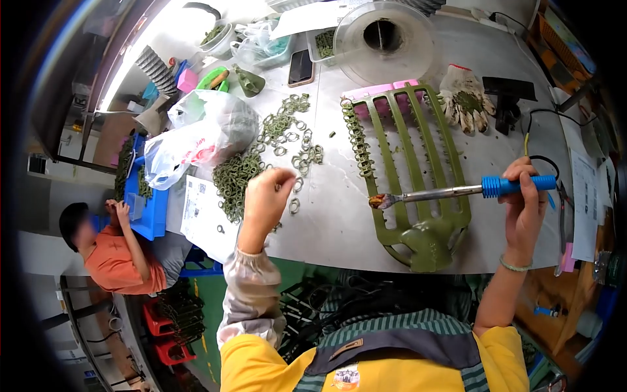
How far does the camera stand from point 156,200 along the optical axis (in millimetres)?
591

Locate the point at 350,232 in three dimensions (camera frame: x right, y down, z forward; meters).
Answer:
(0.057, 0.055, 0.407)

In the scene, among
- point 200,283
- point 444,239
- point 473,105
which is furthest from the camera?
point 200,283

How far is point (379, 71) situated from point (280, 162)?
338 millimetres

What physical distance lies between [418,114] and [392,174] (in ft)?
0.418

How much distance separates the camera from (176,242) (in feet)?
2.935

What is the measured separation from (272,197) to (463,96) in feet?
1.568

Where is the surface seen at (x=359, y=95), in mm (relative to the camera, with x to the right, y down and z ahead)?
(72, -219, 352)

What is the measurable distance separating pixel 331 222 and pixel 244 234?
189 millimetres

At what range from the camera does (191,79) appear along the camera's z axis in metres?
0.658

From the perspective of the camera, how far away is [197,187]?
58.1cm

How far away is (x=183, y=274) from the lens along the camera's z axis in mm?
1048

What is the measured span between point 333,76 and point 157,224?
827 millimetres

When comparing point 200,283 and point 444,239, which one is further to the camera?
point 200,283

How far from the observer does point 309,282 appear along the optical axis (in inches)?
44.22

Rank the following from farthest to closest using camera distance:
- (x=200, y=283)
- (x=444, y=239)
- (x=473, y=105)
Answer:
(x=200, y=283) → (x=473, y=105) → (x=444, y=239)

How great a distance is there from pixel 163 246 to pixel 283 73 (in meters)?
1.057

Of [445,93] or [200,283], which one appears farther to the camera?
[200,283]

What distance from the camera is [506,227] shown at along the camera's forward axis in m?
0.201

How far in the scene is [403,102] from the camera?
0.363 metres

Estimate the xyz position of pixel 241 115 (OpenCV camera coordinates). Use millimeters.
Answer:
(-216, -238, 462)

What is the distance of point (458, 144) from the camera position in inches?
13.67
